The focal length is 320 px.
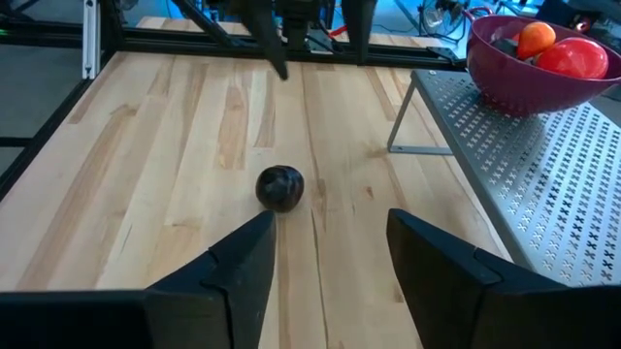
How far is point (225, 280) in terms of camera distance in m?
0.061

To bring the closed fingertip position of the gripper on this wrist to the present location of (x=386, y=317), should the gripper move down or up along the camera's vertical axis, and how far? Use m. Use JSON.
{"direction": "down", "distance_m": 0.128}

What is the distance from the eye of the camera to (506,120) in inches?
13.99

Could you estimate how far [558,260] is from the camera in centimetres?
22.7

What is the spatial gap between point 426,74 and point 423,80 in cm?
2.3

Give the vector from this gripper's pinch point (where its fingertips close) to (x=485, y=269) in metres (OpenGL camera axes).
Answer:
(0.026, -0.001, 0.045)

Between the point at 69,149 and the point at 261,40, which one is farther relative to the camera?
the point at 69,149

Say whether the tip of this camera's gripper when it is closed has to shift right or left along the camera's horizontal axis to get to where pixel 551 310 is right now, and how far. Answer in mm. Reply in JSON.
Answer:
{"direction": "right", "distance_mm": 25}

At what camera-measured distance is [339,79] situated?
0.661 m

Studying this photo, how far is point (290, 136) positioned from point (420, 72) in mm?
214

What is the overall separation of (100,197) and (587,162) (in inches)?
21.51

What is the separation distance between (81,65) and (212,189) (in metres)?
0.418

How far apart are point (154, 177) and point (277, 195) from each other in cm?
17.8

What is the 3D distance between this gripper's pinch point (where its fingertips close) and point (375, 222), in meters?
0.309

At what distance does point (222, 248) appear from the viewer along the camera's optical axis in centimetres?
7.5

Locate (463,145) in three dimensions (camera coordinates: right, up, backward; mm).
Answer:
(154, 29, -311)

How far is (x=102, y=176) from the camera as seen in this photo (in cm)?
40.9

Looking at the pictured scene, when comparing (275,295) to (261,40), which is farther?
(275,295)

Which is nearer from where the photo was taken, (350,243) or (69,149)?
(350,243)

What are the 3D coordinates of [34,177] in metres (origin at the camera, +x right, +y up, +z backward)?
(-0.348, -0.004, -0.397)

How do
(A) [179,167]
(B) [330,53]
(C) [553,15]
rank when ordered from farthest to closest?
(C) [553,15]
(B) [330,53]
(A) [179,167]

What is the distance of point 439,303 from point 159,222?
362 mm

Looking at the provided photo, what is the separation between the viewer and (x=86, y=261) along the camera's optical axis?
1.073ft

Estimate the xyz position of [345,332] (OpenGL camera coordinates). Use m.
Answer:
(0.037, -0.154, -0.307)

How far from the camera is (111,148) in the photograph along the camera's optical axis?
44.7 centimetres

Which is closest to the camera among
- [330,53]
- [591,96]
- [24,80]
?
[591,96]

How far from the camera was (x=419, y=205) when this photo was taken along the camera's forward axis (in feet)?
1.423
